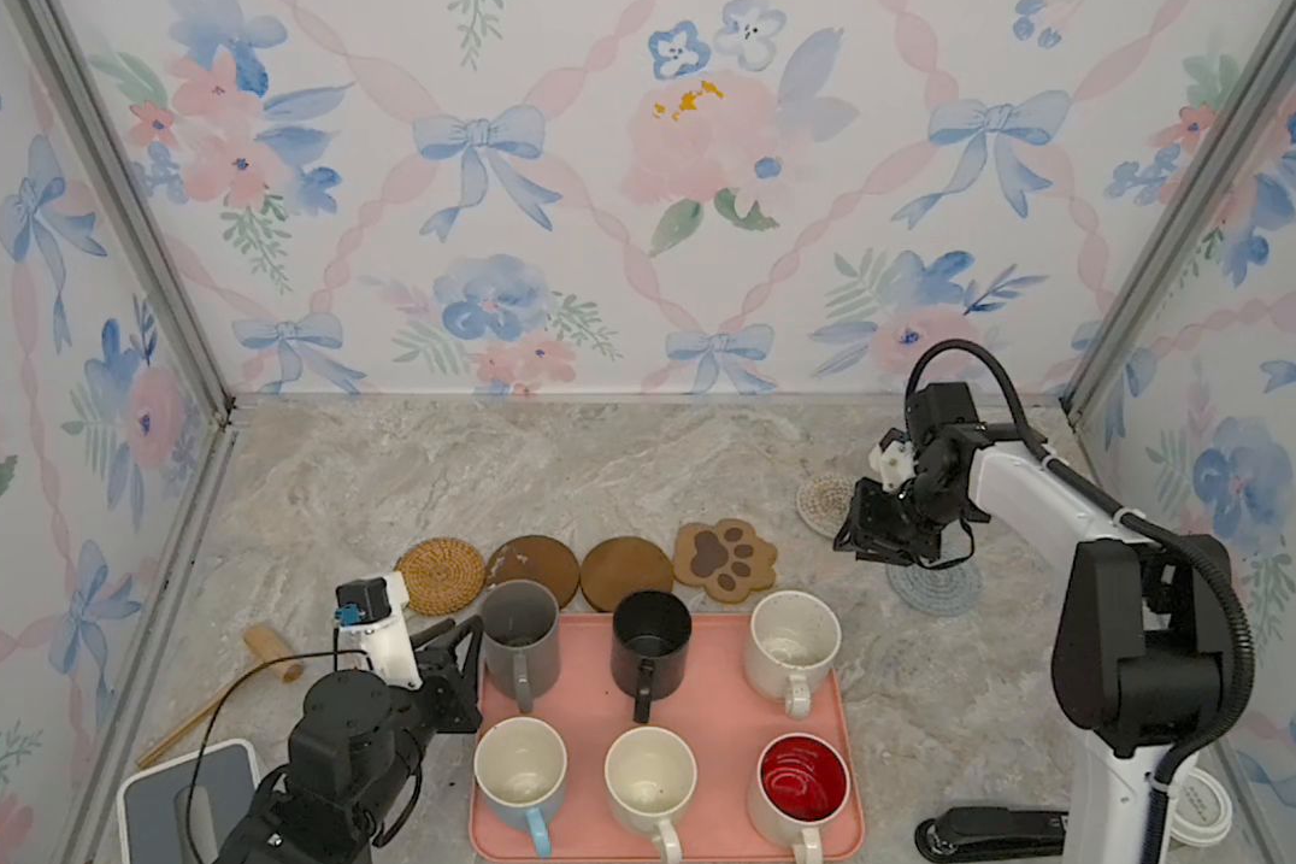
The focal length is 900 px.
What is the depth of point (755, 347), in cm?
120.3
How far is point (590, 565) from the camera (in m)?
1.06
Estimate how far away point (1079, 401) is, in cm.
123.6
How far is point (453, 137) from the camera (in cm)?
98.2
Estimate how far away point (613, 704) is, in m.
0.96
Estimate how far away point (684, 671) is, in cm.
96.7
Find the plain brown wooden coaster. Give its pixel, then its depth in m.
(612, 569), 1.050 m
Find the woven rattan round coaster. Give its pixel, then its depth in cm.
(440, 577), 104.2 cm
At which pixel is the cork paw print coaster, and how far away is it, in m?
(728, 559), 1.061 m
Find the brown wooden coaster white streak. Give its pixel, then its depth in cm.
(538, 559), 105.8 cm
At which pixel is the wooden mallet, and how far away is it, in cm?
(261, 645), 97.7 cm
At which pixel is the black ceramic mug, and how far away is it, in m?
(649, 633), 0.938 m
